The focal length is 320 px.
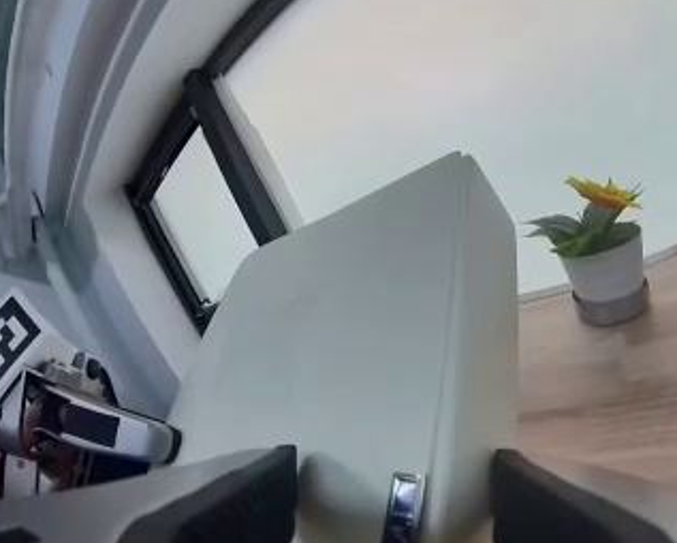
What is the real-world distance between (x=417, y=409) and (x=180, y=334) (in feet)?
6.398

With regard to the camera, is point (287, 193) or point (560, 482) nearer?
point (560, 482)

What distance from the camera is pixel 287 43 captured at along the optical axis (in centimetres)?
99.1

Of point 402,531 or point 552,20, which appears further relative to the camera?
point 552,20

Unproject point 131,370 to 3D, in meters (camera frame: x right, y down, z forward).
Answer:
(-1.411, 0.640, 1.983)

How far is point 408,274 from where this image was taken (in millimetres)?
112

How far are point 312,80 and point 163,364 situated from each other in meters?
1.624

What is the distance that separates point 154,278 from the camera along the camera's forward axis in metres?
1.766

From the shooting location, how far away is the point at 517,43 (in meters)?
0.637

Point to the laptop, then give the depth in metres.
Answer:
(368, 349), 0.108 metres

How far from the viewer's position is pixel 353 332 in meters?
0.116

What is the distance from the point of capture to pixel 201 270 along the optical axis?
1766 mm

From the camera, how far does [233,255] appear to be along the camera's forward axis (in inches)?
60.50

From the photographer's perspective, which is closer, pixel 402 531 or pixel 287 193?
pixel 402 531

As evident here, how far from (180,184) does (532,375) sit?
1.685 meters

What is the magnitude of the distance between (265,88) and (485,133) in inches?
31.21

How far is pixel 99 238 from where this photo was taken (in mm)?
1612

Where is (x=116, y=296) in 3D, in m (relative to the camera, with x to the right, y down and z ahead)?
(-1.316, 0.128, 1.765)
